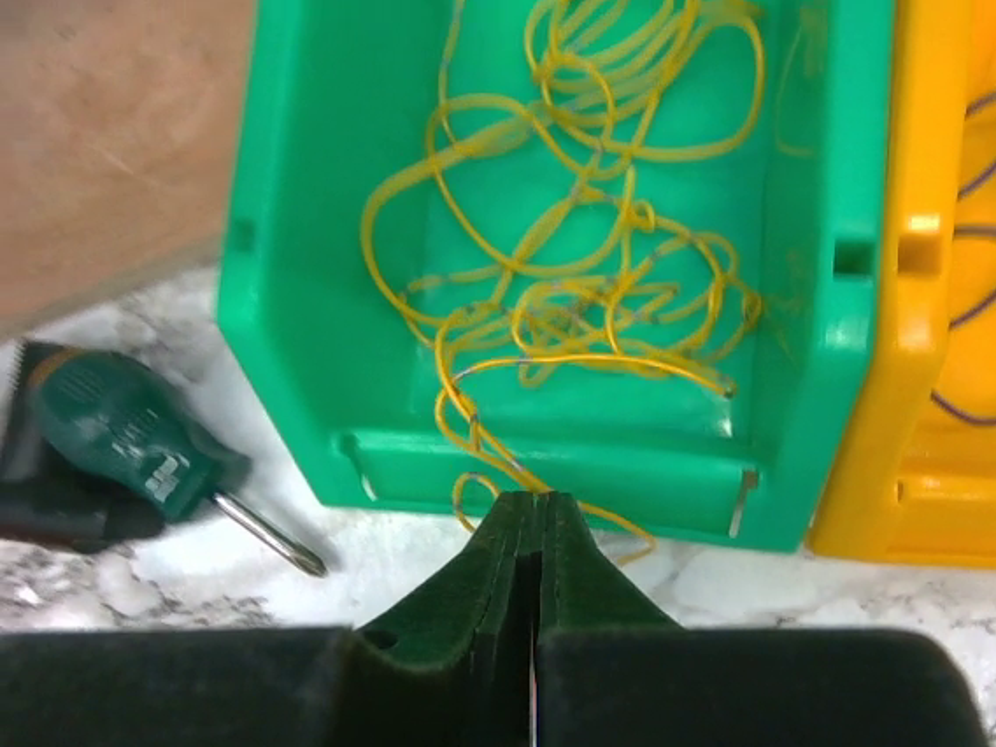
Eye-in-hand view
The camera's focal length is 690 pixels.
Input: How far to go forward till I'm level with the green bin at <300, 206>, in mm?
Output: ~43 mm
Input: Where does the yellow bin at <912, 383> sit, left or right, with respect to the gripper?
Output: right
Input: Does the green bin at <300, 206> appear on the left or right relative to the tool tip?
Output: left
